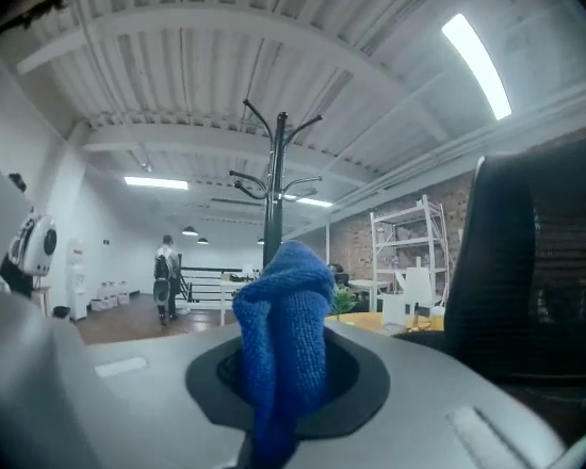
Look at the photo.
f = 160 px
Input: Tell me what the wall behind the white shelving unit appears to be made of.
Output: Brick
Input: Which has the lower depth value, the blue cloth near (285, 318) or the spot at pixel (319, 134)?
Output: blue cloth near (285, 318)
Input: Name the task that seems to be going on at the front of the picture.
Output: Holding or moving a cloth
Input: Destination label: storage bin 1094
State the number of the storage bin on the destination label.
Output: 1094
Input: Could you estimate how far the spot at pixel (256, 168) is from the camera, in metres? Just the number.
Output: 3.15
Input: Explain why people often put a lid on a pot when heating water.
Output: A lid traps heat and steam, so the water boils faster and uses less energy.
Input: As seen in the photo, which lies farther from the camera: the spot at pixel (336, 268) or the spot at pixel (304, 90)?
Output: spot at pixel (336, 268)
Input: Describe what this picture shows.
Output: A blue knitted cloth is held up close to the camera in a large office-like room with a black coat rack, white shelves, a dark mesh chair and a person standing in the background.
Input: What's the range from the camera to the spot at pixel (407, 231), in metres? Just the number.
Output: 2.54
